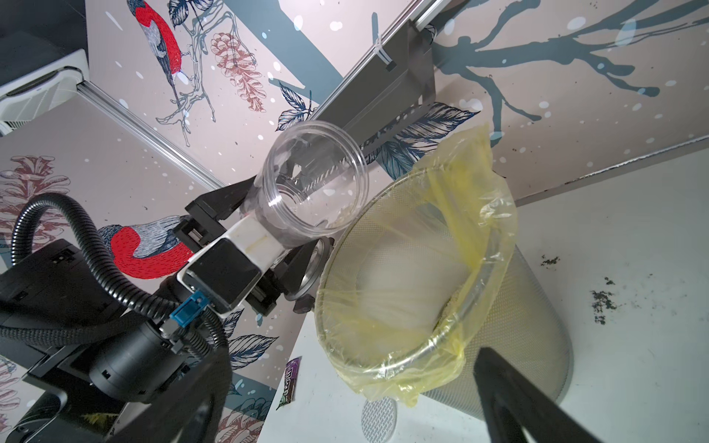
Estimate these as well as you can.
**Question:** Along the gripper's forward direction, how far do the fingertips have left to the bin seen at [533, 318] in inches? Tell me briefly.
**Answer:** 5.6 inches along the approach axis.

**Question:** Sideways adjustment for the bin seen at [533, 318] in inches? Tell me briefly.
**Answer:** Maybe 8.0 inches to the right.

